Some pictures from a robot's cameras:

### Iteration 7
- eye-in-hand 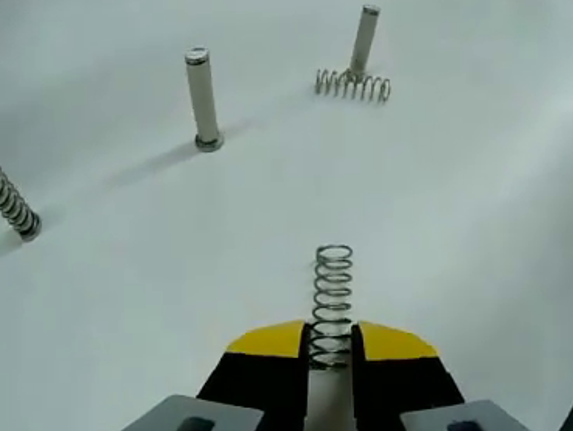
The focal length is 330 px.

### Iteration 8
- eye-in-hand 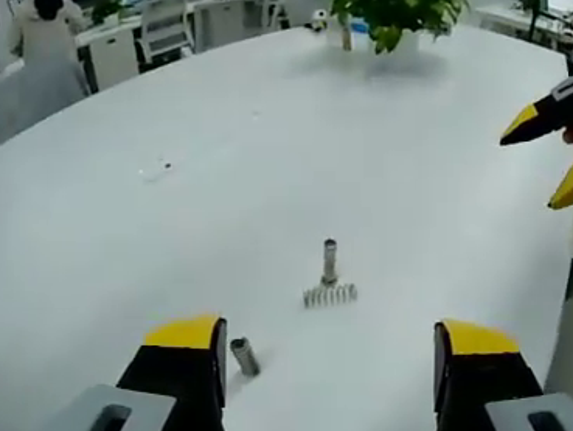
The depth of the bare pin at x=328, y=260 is 30.5 centimeters.
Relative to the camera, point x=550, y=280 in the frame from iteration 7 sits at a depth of 13.3 centimeters.

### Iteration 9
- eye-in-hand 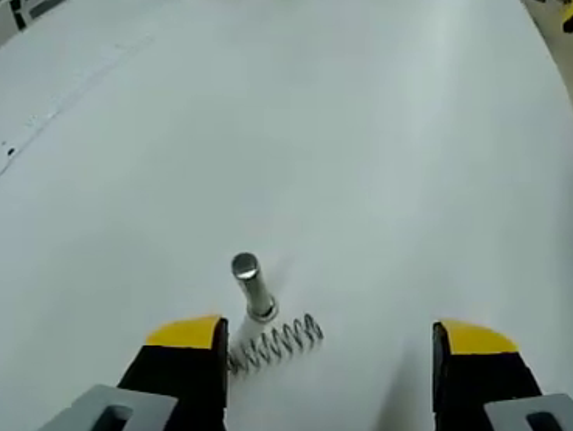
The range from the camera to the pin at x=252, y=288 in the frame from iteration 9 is 13.9 centimeters.
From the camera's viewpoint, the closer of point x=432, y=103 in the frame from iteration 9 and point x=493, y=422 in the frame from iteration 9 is point x=493, y=422 in the frame from iteration 9.

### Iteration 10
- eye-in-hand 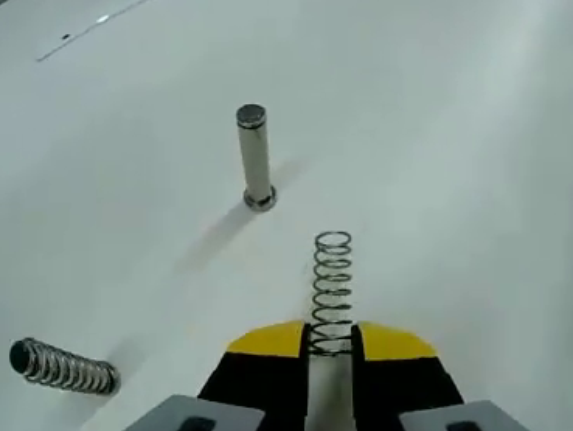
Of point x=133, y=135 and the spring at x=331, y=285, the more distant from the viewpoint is point x=133, y=135.
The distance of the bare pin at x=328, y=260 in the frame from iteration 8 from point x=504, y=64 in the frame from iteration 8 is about 107.3 centimeters.

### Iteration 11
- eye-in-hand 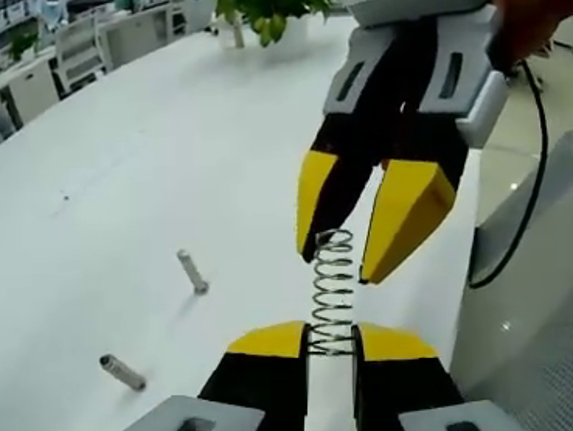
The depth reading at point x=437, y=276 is 30.2 centimeters.
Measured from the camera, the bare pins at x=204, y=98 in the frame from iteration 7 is 15.1 centimeters away.
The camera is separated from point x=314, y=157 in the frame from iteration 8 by 50.1 centimeters.
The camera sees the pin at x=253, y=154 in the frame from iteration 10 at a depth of 13.5 centimeters.
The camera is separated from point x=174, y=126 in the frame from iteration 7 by 18.9 centimeters.
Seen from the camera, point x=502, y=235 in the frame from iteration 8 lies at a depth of 34.3 centimeters.
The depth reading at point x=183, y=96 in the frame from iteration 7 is 20.5 centimeters.
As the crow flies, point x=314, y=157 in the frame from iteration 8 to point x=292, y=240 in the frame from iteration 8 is 17.3 centimeters.
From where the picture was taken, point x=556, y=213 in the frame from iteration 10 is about 15.7 centimeters away.
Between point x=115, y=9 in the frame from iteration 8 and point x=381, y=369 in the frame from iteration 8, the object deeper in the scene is point x=115, y=9 in the frame from iteration 8.
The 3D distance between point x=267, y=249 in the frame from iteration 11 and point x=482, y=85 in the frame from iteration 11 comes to 28.8 centimeters.
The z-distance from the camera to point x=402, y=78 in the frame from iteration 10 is 22.4 centimeters.
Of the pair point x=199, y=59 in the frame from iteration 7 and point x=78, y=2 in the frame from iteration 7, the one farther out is point x=78, y=2 in the frame from iteration 7.
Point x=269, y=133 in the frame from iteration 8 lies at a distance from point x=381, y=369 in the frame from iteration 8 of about 43.9 centimeters.
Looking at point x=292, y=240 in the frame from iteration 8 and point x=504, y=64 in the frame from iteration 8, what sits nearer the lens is point x=292, y=240 in the frame from iteration 8.
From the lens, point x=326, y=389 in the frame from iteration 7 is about 11.5 centimeters away.
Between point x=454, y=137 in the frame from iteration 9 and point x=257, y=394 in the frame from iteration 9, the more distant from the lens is point x=454, y=137 in the frame from iteration 9.
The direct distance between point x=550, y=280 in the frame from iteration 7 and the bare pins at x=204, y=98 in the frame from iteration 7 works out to 20.7 centimeters.
